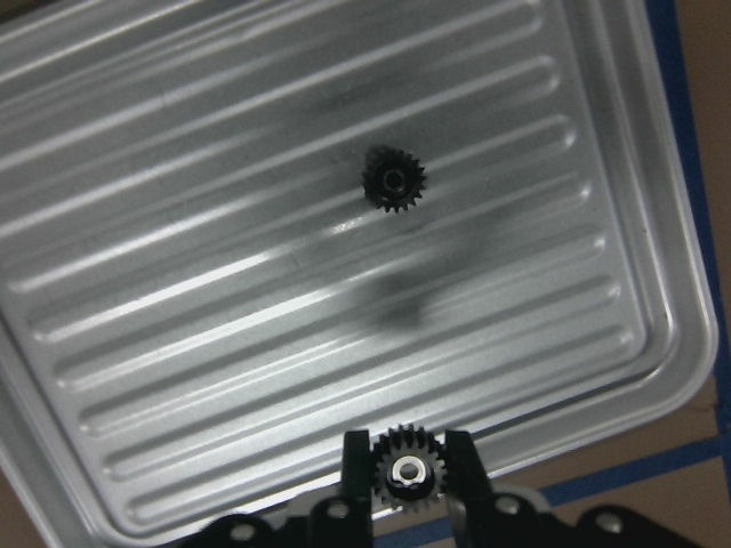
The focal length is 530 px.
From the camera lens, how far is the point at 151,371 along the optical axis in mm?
193

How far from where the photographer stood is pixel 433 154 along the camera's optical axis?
181 millimetres

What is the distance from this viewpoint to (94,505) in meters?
0.20

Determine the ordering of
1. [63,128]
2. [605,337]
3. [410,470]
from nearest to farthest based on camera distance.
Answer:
[410,470]
[63,128]
[605,337]

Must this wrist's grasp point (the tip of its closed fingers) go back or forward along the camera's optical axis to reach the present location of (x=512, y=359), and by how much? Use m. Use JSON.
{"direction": "forward", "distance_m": 0.037}

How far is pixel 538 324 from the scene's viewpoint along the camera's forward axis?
0.19 m

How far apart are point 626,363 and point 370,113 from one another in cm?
13.2

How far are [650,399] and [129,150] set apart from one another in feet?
0.68

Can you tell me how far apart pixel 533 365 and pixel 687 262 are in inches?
2.52

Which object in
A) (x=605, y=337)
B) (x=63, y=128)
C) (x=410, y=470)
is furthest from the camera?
(x=605, y=337)

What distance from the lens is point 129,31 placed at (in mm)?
170

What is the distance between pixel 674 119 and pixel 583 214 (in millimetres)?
45

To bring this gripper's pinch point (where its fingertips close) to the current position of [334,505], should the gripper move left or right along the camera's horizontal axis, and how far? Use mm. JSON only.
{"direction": "left", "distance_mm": 19}

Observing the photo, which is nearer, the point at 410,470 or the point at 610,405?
the point at 410,470

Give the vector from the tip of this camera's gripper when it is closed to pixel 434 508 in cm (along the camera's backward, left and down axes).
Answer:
(-5.1, -1.4, 3.5)

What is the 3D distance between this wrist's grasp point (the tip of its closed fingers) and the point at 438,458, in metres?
0.02

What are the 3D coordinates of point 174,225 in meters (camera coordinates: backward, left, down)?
(-0.183, 0.069, -0.016)

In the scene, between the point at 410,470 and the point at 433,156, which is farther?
the point at 433,156

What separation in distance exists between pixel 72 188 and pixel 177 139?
40mm

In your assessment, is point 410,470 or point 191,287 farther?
point 191,287

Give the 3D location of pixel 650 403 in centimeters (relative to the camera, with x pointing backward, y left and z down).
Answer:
(-19.6, -10.3, 5.0)

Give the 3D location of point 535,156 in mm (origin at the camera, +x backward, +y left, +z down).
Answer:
(-182, -56, -39)

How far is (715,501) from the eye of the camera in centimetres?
21.4

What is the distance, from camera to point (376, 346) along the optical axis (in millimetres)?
194

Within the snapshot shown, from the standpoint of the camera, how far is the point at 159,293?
0.19 metres

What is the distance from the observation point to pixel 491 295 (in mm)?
191
